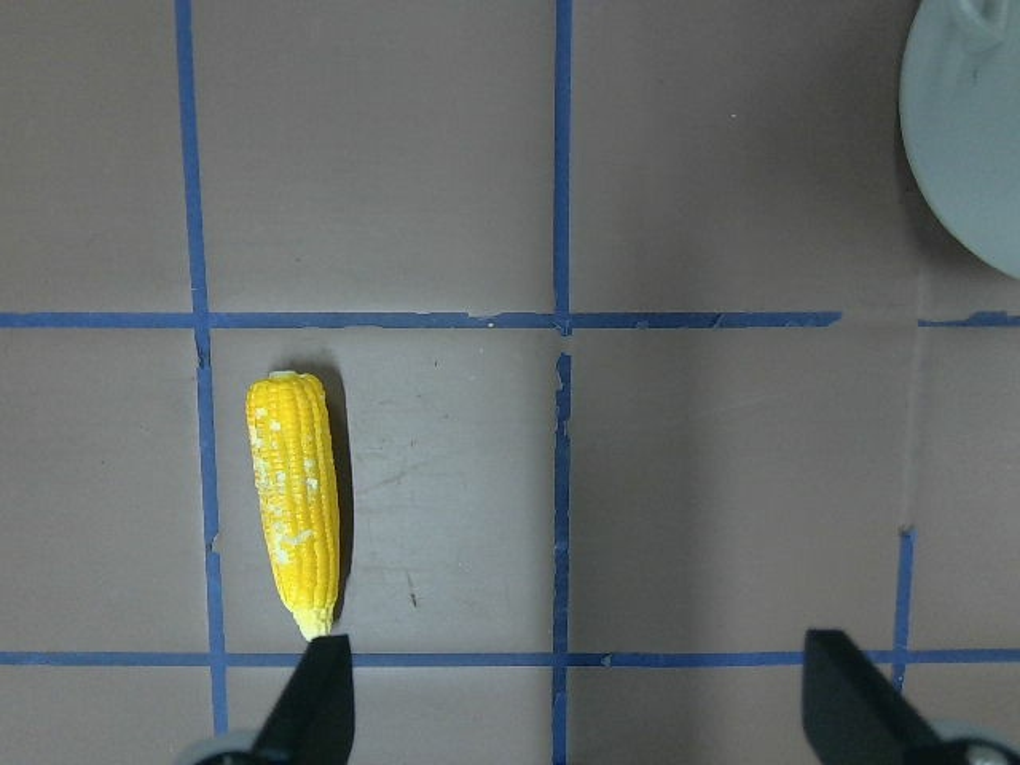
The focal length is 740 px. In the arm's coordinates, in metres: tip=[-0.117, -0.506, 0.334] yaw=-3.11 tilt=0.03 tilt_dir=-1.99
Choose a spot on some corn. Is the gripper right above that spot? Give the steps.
Corn: pixel (289, 423)
Going straight down, the gripper lands at: (529, 429)
Error right in the picture ≈ -0.148 m
Error up in the picture ≈ 0.014 m
Picture right, in the arm's axes = (cos(yaw), sin(yaw)) = (cos(-3.11), sin(-3.11)) = (-1.000, -0.032)
Picture up, in the arm's axes = (-sin(yaw), cos(yaw)) = (0.032, -1.000)
Move = error right × picture right + error up × picture up = -0.148 × (-1.000, -0.032) + 0.014 × (0.032, -1.000) = (0.148, -0.009) m
New position = tip + move = (-0.117, -0.506) + (0.148, -0.009) = (0.031, -0.515) m
Length of the move = √(0.148² + (-0.009)²) = 0.148 m
Lined up (within 0.02 m)? 0.148 ≥ 0.02, so no
